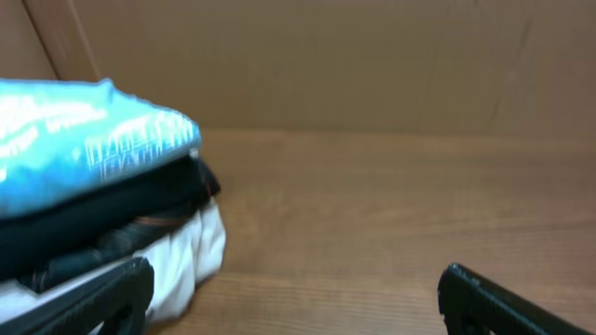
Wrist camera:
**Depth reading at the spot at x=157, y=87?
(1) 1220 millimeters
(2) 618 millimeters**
(2) 618 millimeters

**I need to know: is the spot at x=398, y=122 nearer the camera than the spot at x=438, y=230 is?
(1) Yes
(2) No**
(2) No

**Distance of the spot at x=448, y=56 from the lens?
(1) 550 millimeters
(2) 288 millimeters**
(1) 550 millimeters

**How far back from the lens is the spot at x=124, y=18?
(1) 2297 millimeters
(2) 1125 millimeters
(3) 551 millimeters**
(3) 551 millimeters

